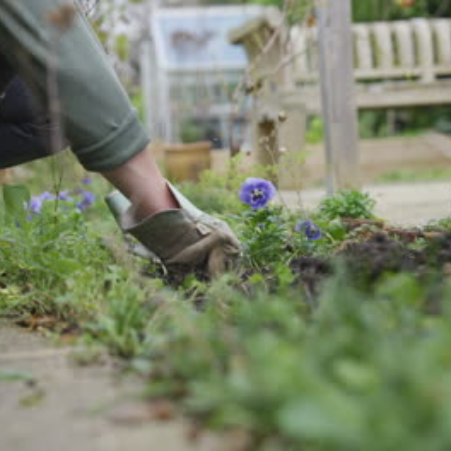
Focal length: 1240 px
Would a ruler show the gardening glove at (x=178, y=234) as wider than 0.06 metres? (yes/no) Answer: yes
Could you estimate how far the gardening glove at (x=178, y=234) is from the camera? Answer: 1.87 metres
